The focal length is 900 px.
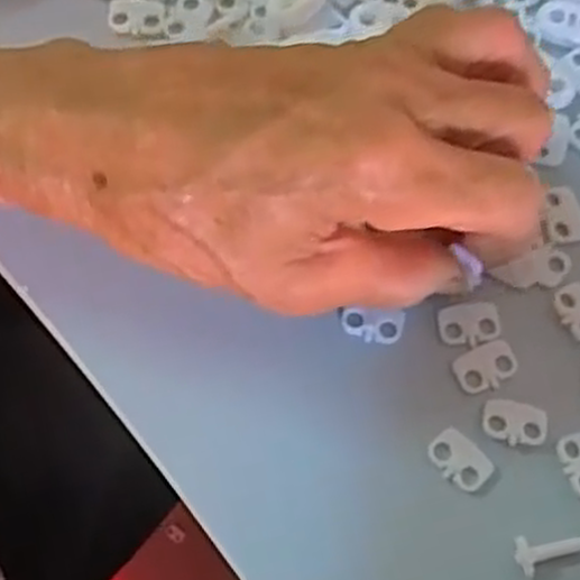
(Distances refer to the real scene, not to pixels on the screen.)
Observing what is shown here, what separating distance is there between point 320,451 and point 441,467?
35 mm

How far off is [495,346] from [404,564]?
69mm

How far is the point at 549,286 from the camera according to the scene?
27.0cm

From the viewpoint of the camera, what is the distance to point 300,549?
0.831ft

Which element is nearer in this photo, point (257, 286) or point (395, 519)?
point (257, 286)

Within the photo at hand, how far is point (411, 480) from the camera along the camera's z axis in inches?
9.98

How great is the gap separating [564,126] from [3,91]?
0.168 meters

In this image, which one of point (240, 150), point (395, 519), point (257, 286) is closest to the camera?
point (240, 150)

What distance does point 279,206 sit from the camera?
21.0cm

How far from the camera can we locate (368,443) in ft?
0.847

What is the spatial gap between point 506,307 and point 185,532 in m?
0.723

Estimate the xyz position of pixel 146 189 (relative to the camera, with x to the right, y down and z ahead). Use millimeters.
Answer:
(-33, -23, 210)

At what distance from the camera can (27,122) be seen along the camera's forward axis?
218 mm

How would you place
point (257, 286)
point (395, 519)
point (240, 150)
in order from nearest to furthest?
point (240, 150) → point (257, 286) → point (395, 519)

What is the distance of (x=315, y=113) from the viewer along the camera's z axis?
0.678ft

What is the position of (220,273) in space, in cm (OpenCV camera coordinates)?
(-1.7, -0.4, 22.4)

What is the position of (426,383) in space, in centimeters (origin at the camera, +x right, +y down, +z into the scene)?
(4.0, 2.7, 26.1)

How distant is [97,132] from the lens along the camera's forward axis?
0.214 metres

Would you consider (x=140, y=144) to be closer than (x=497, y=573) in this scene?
Yes

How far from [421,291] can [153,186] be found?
0.079 meters

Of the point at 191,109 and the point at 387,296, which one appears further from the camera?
the point at 387,296

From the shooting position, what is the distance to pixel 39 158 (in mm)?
216
